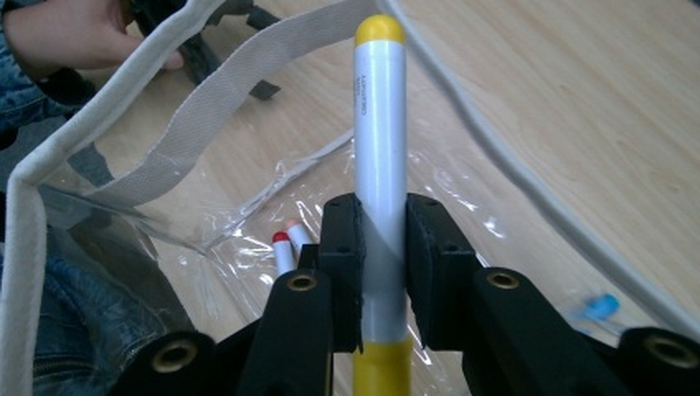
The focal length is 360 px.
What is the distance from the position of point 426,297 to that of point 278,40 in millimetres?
178

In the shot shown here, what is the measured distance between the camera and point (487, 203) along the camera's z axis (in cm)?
32.6

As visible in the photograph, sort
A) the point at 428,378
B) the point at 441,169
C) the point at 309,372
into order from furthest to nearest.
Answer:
the point at 441,169
the point at 428,378
the point at 309,372

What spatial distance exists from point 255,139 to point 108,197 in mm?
203

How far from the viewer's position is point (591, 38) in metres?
0.374

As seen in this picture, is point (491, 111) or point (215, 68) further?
point (491, 111)

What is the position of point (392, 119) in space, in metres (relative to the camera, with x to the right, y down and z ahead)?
(0.013, -0.025, 0.113)

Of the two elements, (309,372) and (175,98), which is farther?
(175,98)

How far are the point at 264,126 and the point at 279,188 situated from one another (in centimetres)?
7.1

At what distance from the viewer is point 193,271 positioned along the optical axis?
1.040 ft

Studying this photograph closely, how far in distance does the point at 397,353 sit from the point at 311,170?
0.255 m

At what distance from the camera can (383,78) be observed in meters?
0.115

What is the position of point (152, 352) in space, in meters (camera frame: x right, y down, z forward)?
(-0.032, 0.025, 0.057)

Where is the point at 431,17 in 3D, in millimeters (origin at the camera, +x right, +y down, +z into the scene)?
(90, -197, 390)

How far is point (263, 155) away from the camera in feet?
1.142

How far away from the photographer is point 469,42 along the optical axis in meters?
0.379

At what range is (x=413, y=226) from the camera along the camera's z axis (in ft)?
0.313

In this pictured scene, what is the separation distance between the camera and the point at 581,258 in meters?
0.309

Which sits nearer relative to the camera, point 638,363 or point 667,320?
point 638,363

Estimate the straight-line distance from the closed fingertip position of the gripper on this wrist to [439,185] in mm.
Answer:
233

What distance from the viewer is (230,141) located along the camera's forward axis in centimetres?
35.4

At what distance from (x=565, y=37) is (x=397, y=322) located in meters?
0.404

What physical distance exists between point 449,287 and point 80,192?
0.152 m

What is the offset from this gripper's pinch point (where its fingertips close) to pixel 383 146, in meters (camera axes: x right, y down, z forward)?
(0.002, -0.023, -0.002)

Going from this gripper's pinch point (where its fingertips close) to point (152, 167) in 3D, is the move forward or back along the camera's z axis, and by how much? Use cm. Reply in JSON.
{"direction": "forward", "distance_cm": 5.2}

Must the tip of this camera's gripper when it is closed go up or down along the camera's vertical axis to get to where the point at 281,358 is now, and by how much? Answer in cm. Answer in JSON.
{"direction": "down", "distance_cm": 1.7}

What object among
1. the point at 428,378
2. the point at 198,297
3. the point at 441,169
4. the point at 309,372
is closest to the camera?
the point at 309,372
